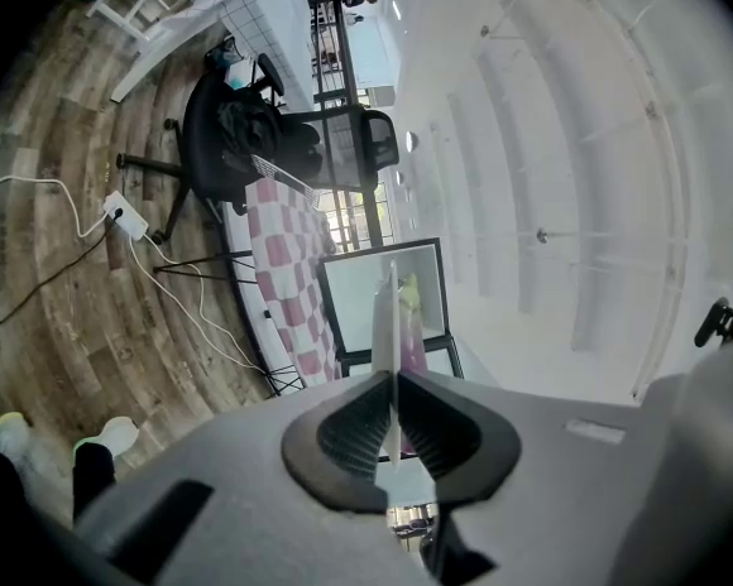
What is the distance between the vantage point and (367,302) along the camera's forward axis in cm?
79.5

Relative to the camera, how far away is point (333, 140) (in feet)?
2.824

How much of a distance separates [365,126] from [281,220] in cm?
80.2

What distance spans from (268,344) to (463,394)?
5.191 ft

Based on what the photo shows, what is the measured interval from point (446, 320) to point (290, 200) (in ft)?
2.518

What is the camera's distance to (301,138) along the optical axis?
820mm

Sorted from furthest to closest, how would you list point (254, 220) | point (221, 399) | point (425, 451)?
1. point (221, 399)
2. point (254, 220)
3. point (425, 451)

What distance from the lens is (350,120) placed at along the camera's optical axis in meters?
0.828

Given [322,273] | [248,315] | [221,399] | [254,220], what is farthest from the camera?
[248,315]

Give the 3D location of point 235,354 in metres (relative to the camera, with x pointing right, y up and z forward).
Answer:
(-0.890, -0.421, 1.156)

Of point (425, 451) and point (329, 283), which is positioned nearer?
point (425, 451)

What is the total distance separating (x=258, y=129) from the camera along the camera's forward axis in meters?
0.592

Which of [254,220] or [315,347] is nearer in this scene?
[254,220]

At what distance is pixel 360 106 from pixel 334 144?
28.2 centimetres

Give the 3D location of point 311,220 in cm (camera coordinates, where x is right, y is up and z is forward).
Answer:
(-24.3, 31.3, 78.5)

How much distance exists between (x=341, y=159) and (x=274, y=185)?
1.911 feet

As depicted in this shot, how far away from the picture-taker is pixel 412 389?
8.9 cm

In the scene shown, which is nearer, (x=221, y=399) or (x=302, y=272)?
(x=302, y=272)

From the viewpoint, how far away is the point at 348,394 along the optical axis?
0.269 ft

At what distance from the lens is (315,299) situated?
28.21 inches

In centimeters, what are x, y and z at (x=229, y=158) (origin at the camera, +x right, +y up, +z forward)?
(-56.8, 52.9, 58.4)

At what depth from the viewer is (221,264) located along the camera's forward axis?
1133mm

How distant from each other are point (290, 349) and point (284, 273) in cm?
24.8
